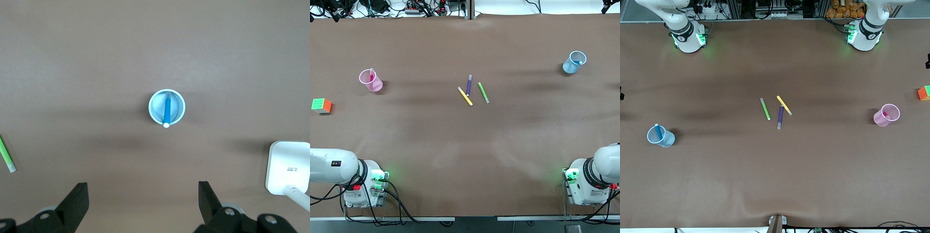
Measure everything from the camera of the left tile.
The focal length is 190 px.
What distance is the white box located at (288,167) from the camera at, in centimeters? 54.9 centimeters.
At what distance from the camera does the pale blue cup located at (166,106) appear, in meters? 0.483 meters.
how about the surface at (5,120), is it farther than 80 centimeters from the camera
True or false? False.
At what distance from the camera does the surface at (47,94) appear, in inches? 22.2 inches.
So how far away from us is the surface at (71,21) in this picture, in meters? 0.527 meters.
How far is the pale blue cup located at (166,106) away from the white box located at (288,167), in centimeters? 41.0 centimeters.
